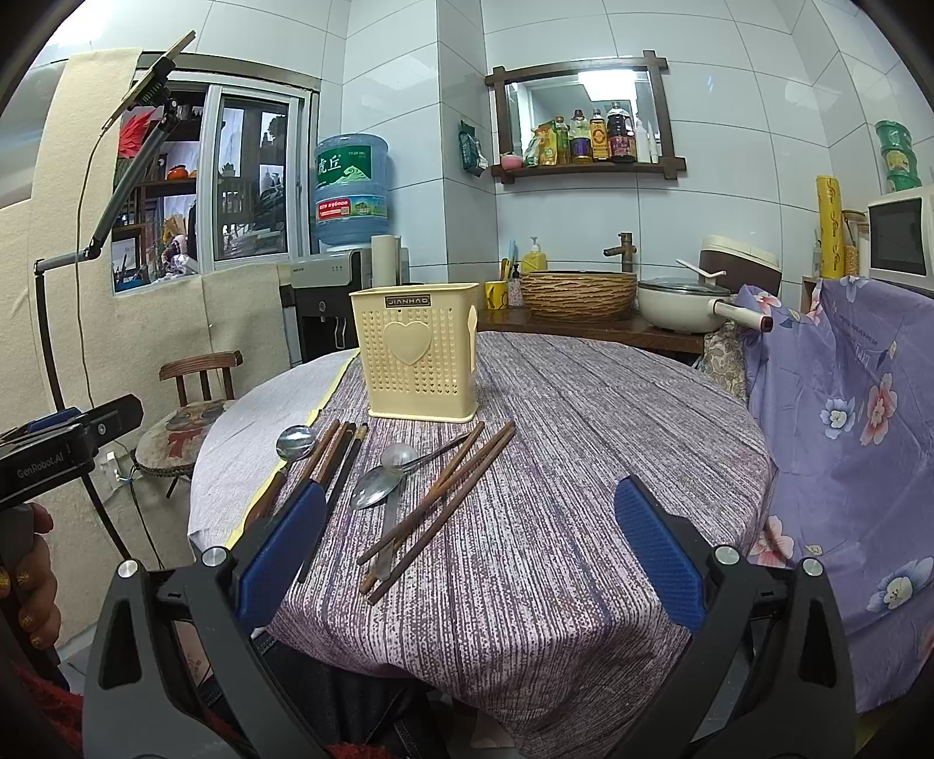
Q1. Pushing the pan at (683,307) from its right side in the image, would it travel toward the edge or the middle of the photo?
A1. the middle

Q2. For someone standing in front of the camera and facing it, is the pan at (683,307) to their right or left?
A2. left

